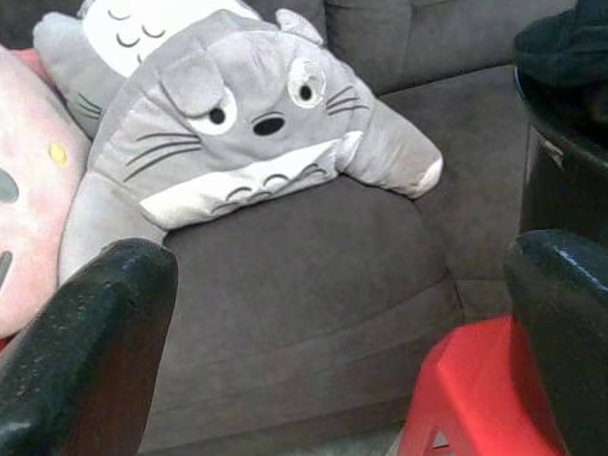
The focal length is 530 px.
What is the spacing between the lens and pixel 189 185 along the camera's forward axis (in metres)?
0.59

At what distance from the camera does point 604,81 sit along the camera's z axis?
0.763 feet

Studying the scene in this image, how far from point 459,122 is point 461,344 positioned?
39.9cm

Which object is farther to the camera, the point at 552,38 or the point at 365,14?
the point at 365,14

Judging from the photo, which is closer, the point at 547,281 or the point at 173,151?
the point at 547,281

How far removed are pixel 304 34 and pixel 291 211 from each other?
8.25 inches

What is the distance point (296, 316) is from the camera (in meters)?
0.59

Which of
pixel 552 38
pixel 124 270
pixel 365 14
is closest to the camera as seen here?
pixel 124 270

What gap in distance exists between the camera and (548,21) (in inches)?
10.73

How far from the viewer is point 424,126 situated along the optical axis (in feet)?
2.62

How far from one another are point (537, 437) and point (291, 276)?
0.29 meters

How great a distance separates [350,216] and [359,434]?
1.352 ft

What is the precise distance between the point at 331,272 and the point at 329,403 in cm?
17.2

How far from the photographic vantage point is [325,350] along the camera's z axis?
0.59 metres

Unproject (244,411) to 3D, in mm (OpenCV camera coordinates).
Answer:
(-69, 214, 622)

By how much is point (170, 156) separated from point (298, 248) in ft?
0.57

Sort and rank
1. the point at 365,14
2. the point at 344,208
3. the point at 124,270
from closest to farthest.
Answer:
1. the point at 124,270
2. the point at 344,208
3. the point at 365,14

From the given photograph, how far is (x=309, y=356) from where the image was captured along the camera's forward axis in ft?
1.95

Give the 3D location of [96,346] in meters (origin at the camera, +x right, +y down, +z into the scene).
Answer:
(-0.025, 0.014, 0.065)

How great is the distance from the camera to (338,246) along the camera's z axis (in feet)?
2.04

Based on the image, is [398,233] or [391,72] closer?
[398,233]

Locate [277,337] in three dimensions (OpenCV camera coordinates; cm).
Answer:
(-2.9, 11.9, 58.4)

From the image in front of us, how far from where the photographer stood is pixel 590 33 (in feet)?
0.75
